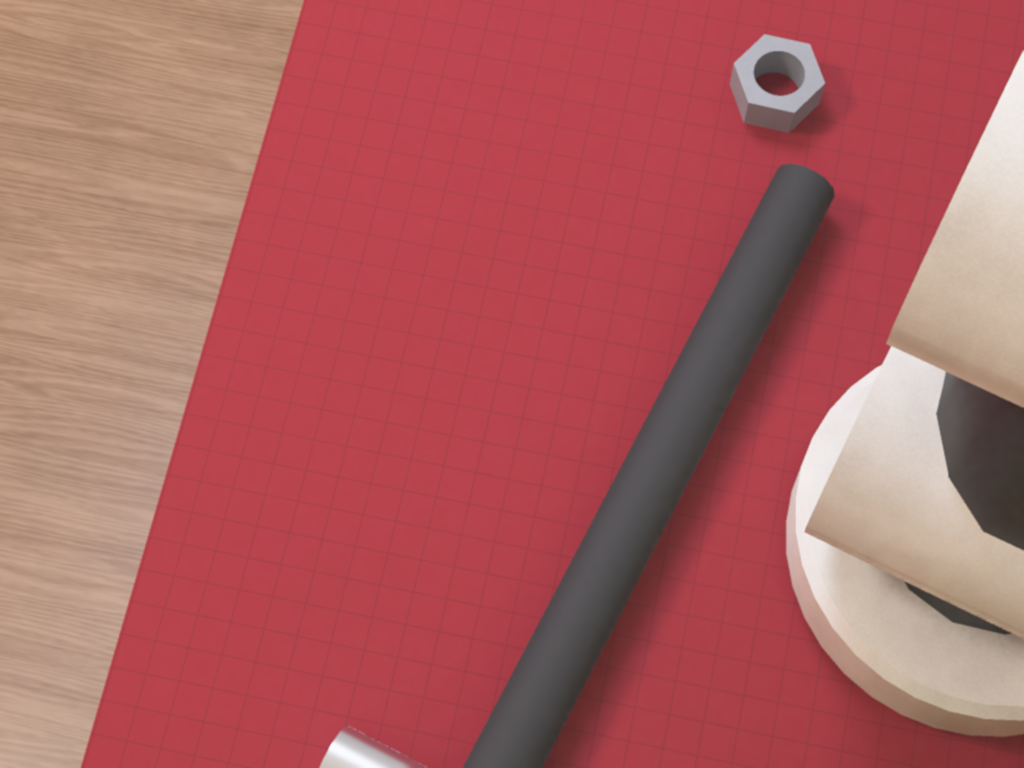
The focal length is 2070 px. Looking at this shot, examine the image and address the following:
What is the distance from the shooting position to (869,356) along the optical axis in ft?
2.619

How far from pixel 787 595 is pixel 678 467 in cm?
6.3

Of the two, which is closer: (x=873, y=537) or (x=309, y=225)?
(x=873, y=537)

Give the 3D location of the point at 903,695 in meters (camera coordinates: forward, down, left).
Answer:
(0.723, 0.109, -0.137)

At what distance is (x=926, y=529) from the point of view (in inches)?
25.39

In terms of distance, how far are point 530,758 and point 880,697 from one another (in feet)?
0.421

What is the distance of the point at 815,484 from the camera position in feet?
2.435

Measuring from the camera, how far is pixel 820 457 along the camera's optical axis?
74.6 cm

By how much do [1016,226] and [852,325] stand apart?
1.113 ft

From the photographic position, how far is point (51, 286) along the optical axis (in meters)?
1.581

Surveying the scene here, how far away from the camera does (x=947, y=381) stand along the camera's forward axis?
0.623 meters

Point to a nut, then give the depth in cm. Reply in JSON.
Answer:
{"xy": [782, 62], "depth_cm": 83.6}

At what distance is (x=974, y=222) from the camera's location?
0.468 meters

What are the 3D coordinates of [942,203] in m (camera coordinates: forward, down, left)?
(0.822, -0.072, -0.171)

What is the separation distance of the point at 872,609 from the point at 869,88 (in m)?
0.231

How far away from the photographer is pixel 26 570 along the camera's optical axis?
1498 millimetres

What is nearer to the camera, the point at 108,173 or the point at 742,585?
the point at 742,585

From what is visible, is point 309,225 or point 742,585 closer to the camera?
point 742,585
